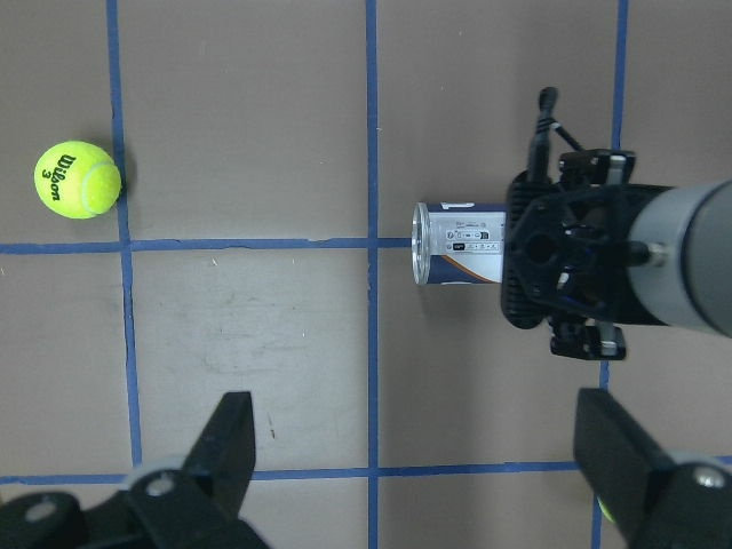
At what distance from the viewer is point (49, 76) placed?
19.29 inches

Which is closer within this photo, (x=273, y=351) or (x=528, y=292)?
(x=528, y=292)

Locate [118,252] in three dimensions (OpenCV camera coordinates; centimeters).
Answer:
(-24.6, -2.0, 51.2)

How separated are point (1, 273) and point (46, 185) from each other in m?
0.128

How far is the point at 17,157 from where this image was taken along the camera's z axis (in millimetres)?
497

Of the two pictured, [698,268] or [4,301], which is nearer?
[698,268]

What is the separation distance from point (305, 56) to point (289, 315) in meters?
0.246

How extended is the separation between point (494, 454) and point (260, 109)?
1.366 ft

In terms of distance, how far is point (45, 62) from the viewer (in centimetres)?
48.8

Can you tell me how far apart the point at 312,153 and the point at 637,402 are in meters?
0.416

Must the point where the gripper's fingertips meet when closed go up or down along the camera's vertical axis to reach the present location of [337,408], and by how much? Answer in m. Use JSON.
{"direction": "down", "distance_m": 0.099}

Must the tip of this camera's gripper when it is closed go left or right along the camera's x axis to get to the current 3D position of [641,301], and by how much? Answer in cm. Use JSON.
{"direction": "right", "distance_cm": 11.4}

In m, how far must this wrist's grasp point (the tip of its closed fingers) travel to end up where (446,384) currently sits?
0.395

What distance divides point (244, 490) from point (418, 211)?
1.260 feet

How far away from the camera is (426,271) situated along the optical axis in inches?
18.19

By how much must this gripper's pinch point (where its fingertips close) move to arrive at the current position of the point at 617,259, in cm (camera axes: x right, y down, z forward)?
(10.1, -4.5, 9.1)

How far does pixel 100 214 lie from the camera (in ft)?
1.662

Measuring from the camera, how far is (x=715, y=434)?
1.847ft

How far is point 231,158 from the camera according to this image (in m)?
0.507

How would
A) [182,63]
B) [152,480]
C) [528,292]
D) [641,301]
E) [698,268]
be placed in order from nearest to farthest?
1. [152,480]
2. [698,268]
3. [641,301]
4. [528,292]
5. [182,63]

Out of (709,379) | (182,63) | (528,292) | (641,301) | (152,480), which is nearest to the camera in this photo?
(152,480)

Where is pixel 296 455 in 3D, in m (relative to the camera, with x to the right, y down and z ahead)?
(-0.080, 0.186, 0.543)

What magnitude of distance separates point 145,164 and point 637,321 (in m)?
0.440

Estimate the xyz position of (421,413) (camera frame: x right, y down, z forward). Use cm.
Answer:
(4.7, 14.3, 54.4)

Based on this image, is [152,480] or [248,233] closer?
[152,480]

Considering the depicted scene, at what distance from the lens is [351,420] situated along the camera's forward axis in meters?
0.542

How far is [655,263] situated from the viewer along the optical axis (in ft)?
0.797
